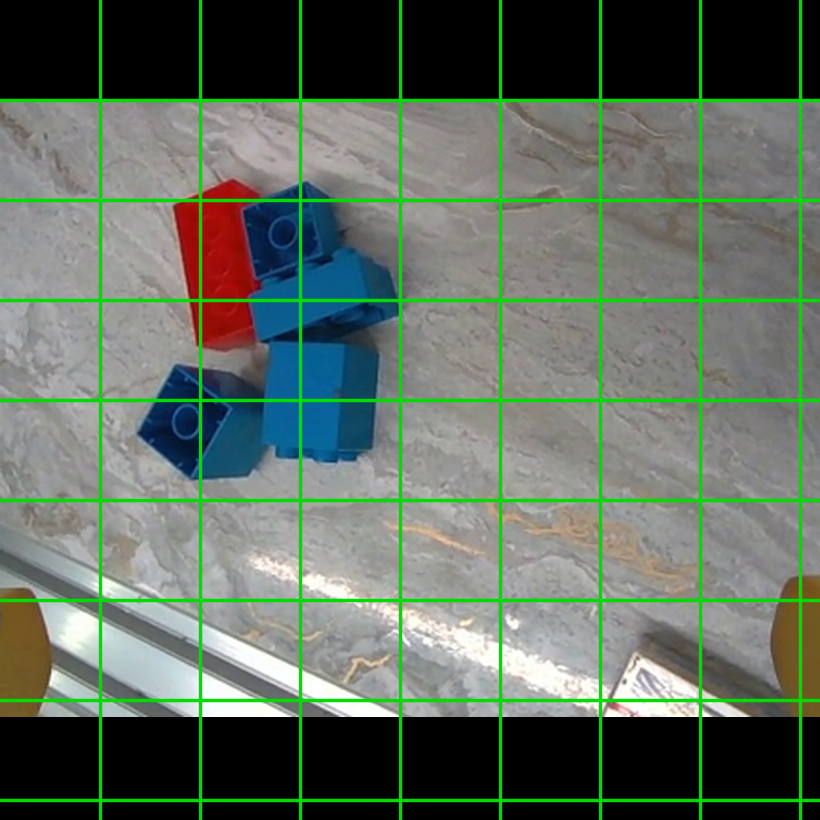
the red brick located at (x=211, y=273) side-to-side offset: 7.8 centimetres to the left
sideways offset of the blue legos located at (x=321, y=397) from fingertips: 3.0 centimetres to the left
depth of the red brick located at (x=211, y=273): 30.2 centimetres
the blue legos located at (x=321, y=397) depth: 26.6 centimetres
